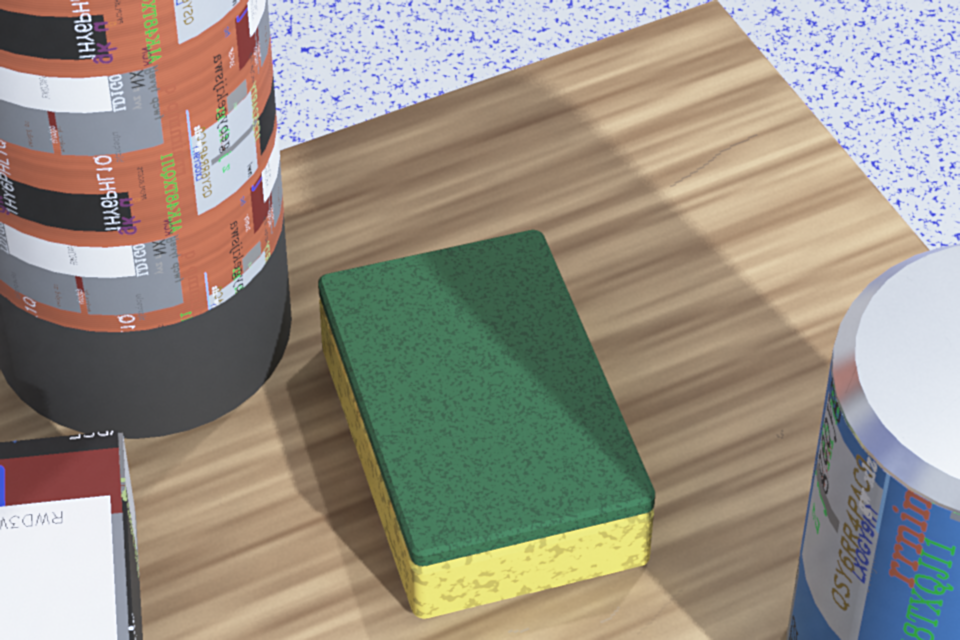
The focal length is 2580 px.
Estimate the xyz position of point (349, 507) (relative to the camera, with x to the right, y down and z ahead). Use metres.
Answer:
(-0.031, 0.045, 0.620)

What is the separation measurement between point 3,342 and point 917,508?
9.62 inches

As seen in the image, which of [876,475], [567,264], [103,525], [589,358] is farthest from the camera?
[567,264]

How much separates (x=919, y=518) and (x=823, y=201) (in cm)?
20.6

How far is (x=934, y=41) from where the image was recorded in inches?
83.90

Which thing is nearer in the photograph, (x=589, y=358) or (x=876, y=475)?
(x=876, y=475)

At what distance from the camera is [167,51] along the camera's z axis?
54.5cm

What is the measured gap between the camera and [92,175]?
565 millimetres

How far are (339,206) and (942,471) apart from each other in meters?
0.242

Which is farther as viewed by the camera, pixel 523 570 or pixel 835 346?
pixel 523 570

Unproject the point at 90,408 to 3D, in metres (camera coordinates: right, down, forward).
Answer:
(-0.095, 0.022, 0.627)

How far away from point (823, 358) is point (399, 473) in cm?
12.4

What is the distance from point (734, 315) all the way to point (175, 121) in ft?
0.562

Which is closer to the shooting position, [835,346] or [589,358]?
[835,346]

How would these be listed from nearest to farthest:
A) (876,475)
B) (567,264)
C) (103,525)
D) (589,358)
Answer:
(876,475), (103,525), (589,358), (567,264)

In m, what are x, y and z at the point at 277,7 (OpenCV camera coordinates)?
(-0.169, -0.261, 2.156)

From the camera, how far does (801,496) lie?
62.3 cm

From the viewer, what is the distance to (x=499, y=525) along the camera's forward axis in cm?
58.3

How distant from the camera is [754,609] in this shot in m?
0.601

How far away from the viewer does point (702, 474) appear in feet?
2.058

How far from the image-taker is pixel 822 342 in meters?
0.656

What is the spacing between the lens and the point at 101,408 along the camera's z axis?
626mm

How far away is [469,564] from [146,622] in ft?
0.254
